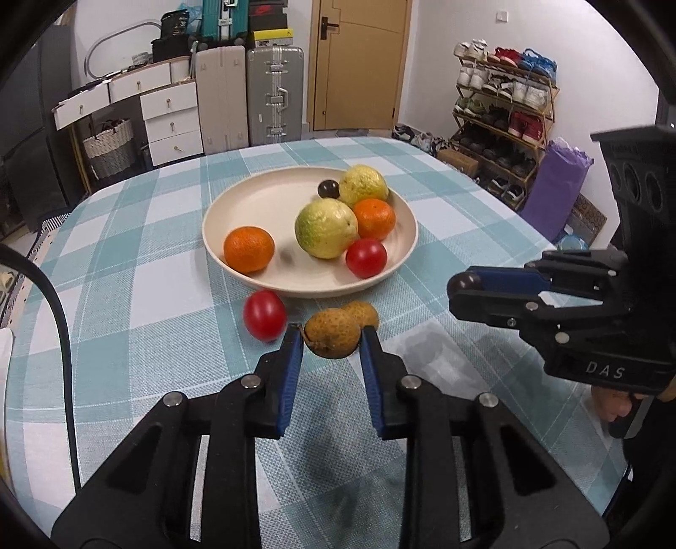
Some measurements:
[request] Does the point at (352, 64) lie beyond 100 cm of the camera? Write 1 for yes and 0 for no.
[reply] 1
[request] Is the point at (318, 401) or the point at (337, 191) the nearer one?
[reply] The point at (318, 401).
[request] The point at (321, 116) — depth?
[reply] 237.2 cm.
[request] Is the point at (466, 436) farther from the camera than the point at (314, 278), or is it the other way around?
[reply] The point at (314, 278).
